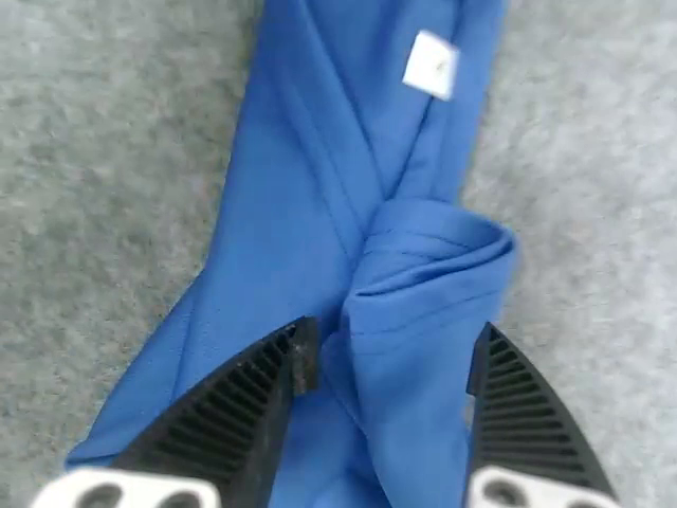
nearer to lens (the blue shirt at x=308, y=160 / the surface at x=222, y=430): the surface at x=222, y=430
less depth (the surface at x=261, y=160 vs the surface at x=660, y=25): the surface at x=261, y=160
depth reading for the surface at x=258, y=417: 10 centimetres
